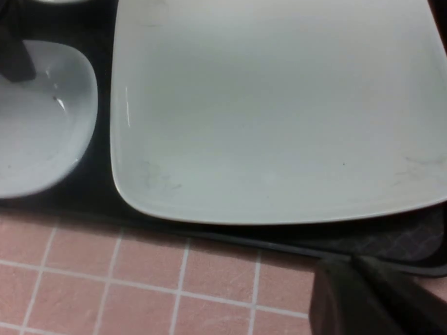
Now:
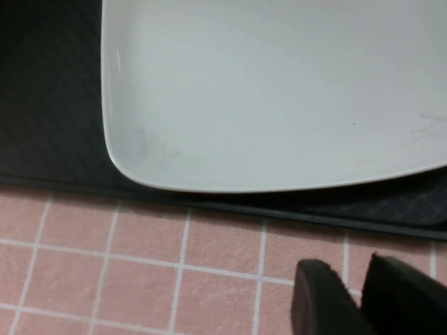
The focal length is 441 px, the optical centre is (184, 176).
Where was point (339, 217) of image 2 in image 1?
[329, 251]
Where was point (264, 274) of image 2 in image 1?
[257, 303]
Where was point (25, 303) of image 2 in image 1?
[29, 324]
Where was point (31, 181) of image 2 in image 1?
[40, 207]
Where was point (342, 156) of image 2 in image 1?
[332, 193]
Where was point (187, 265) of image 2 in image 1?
[184, 292]
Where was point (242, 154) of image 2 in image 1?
[239, 188]
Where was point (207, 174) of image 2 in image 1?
[206, 206]
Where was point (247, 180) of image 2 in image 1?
[243, 213]
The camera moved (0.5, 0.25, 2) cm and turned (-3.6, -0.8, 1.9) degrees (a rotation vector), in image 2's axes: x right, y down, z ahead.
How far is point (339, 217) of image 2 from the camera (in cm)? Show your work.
Match in image 1: (329, 251)
Lens distortion: small
With the camera's turn undone = (329, 251) rotated by (3.6, 0.8, -1.9) degrees = (337, 218)
Disparity in x = 337 - 339 = -2 px, too small to triangulate
Estimated depth: about 27.8 cm
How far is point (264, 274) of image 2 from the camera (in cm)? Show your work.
Match in image 1: (257, 303)
Lens distortion: small
With the camera's turn undone = (257, 303) rotated by (3.6, 0.8, -1.9) degrees = (266, 271)
Disparity in y = 271 - 274 = -3 px, too small to triangulate
Estimated depth: about 28.0 cm
